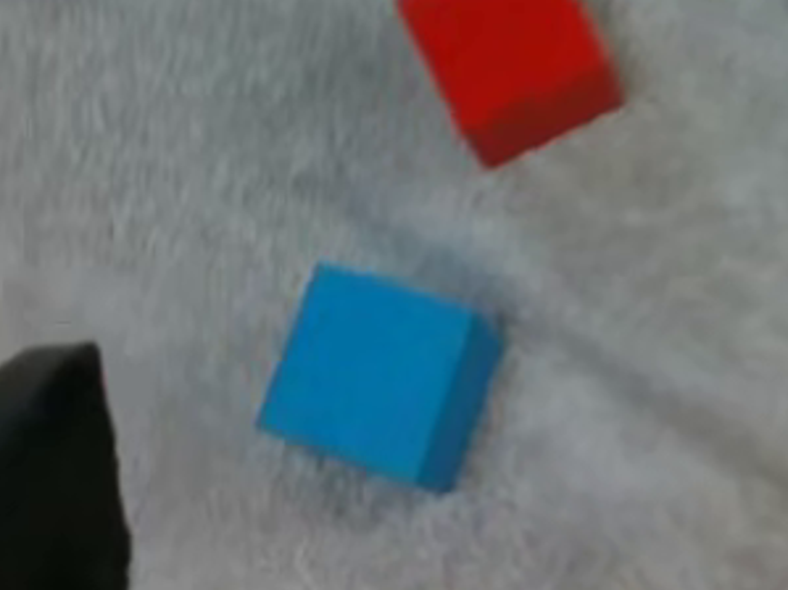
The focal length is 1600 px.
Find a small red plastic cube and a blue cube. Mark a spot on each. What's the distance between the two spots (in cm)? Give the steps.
Small red plastic cube: at (509, 43), depth: about 37.3 cm
Blue cube: at (380, 385), depth: about 34.6 cm
Gap in the image plane: about 8.0 cm
Depth gap = 37.3 - 34.6 = 2.7 cm
Straight-line distance = sqrt(gap in the image plane^2 + depth gap^2) = sqrt(8.0^2 + 2.7^2) = 8.4 cm
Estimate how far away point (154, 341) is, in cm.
39.8
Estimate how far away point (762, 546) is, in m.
0.36
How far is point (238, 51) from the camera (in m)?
0.42
